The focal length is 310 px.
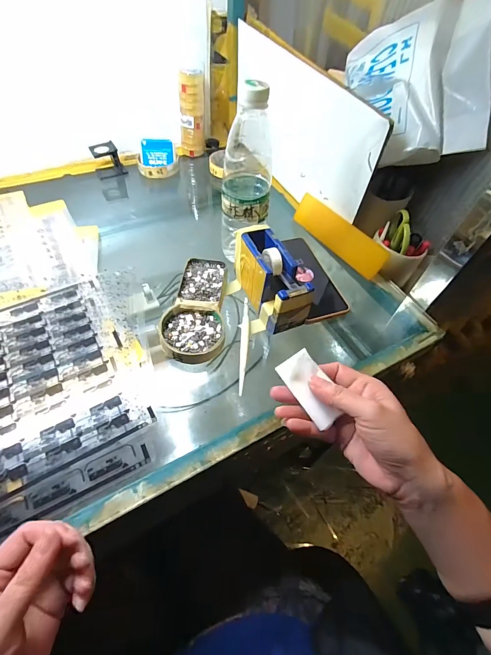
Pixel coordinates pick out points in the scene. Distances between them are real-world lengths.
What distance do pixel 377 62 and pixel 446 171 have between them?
188 mm

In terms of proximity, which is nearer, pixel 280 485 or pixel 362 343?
pixel 362 343

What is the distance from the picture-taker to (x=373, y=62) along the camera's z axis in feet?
1.537

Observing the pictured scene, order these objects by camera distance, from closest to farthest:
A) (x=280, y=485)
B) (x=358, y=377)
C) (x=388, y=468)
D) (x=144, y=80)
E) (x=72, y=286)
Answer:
(x=388, y=468)
(x=358, y=377)
(x=72, y=286)
(x=144, y=80)
(x=280, y=485)

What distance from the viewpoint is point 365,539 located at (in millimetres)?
964

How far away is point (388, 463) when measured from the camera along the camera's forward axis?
10.03 inches

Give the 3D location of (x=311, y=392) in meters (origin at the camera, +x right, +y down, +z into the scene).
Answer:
(0.059, 0.058, 0.282)

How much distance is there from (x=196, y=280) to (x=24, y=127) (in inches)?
26.85

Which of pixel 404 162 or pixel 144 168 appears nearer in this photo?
pixel 404 162

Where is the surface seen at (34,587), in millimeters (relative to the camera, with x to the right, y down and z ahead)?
(-139, 171, 207)

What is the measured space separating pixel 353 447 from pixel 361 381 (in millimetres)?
60

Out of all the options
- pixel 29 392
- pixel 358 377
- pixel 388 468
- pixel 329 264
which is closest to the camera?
pixel 388 468

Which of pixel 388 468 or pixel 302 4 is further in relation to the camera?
pixel 302 4

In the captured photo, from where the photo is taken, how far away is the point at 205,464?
0.323 meters

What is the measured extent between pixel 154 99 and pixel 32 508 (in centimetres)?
98.0

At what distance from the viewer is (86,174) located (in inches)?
24.91

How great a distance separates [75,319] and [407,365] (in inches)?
17.40

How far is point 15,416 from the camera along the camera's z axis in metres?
0.327

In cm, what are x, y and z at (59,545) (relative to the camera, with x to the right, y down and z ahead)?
(-13.1, 15.3, 22.1)

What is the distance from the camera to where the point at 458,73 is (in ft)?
1.282

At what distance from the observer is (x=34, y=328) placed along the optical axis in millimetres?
396

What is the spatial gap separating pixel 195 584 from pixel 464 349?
0.784 m

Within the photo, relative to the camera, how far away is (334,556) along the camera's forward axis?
53.4 cm
